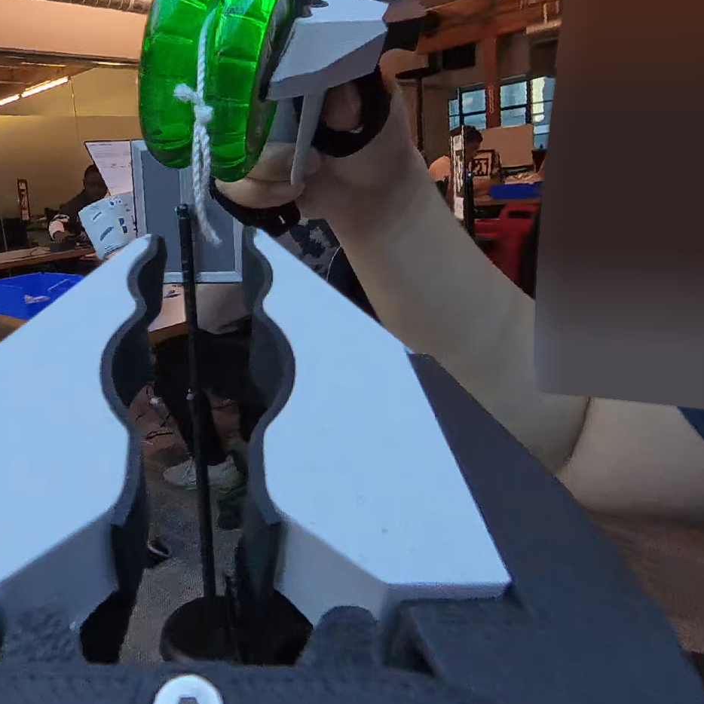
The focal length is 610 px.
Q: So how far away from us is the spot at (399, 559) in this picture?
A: The camera is 2.8 in from the spot at (399, 559).
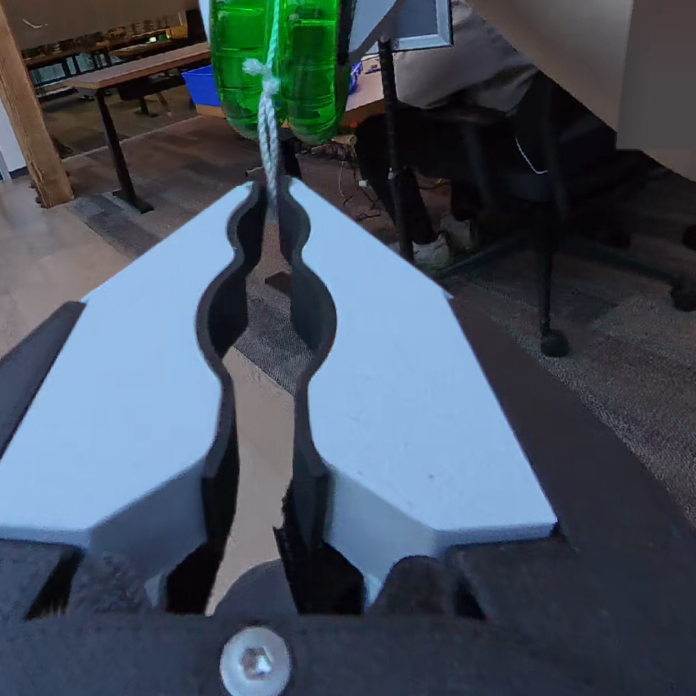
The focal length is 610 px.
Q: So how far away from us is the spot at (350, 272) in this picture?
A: The camera is 4.0 in from the spot at (350, 272).
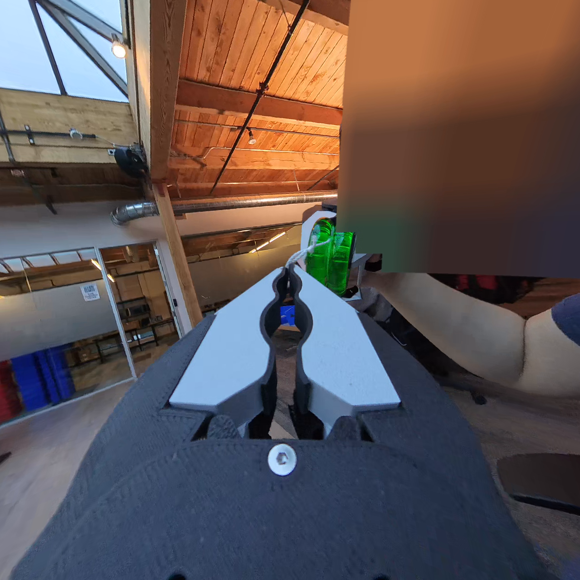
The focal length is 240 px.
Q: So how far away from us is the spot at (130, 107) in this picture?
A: The camera is 134.3 in from the spot at (130, 107).
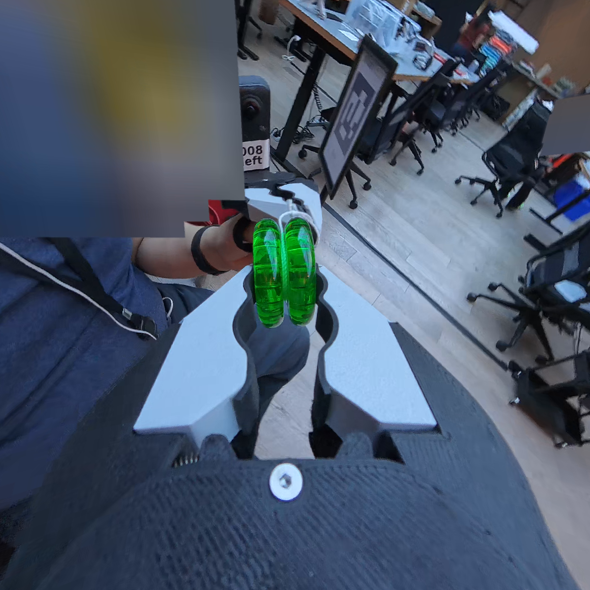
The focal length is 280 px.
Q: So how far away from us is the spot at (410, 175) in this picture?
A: The camera is 119.1 in from the spot at (410, 175).
